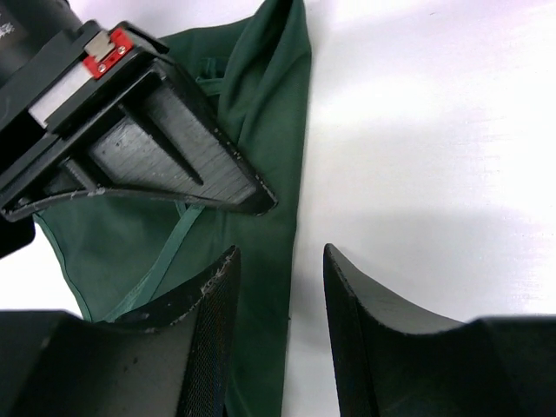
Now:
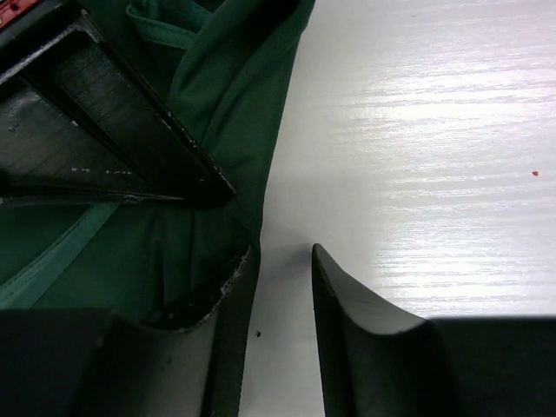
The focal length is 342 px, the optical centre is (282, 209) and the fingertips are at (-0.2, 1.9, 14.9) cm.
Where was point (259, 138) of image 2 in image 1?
[285, 147]
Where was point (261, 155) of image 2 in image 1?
[290, 162]
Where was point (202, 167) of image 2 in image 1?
[243, 175]
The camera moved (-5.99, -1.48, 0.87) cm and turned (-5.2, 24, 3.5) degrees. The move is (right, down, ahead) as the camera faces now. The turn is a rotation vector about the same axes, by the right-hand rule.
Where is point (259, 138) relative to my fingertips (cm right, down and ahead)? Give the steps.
Same point in image 1: (285, 147)
Lens distortion: small
With the camera's turn undone = (285, 147) rotated by (5.2, -24, -3.5) degrees = (126, 111)
Parallax in x = 126 - 259 = -133 px
Pixels from centre = 126 - 282 = -156 px
Depth = (focal length · move right - pixels from centre · move ahead) / parallax = (342 · (-5.99) - (-156) · 0.87) / (-133) = (-2048.58 - (-135.72)) / (-133) = -1912.86 / (-133) = 14.4 cm
Right of the camera = (x - centre x) · depth / focal length = (259 - 282) · 14.4 / 342 = -1.0 cm
Down from the camera = (y - centre y) · depth / focal length = (138 - 209) · 14.4 / 342 = -3.0 cm
Offset = (right, down, depth) - fingertips = (-1.0, -3.0, 14.4) - (-0.2, 1.9, 14.9) = (-0.8, -4.9, -0.5) cm
If I closed now, would that point be between the fingertips? no
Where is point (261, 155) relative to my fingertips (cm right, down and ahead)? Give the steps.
Same point in image 1: (290, 162)
Lens distortion: small
With the camera's turn undone = (290, 162) rotated by (5.2, -24, -3.5) degrees = (134, 128)
Parallax in x = 134 - 261 = -127 px
Pixels from centre = 134 - 282 = -148 px
Depth = (focal length · move right - pixels from centre · move ahead) / parallax = (342 · (-5.99) - (-148) · 0.87) / (-127) = (-2048.58 - (-128.76)) / (-127) = -1919.82 / (-127) = 15.1 cm
Right of the camera = (x - centre x) · depth / focal length = (261 - 282) · 15.1 / 342 = -0.9 cm
Down from the camera = (y - centre y) · depth / focal length = (155 - 209) · 15.1 / 342 = -2.4 cm
Offset = (right, down, depth) - fingertips = (-0.9, -2.4, 15.1) - (-0.2, 1.9, 14.9) = (-0.7, -4.3, 0.2) cm
If I closed now, would that point be between the fingertips? no
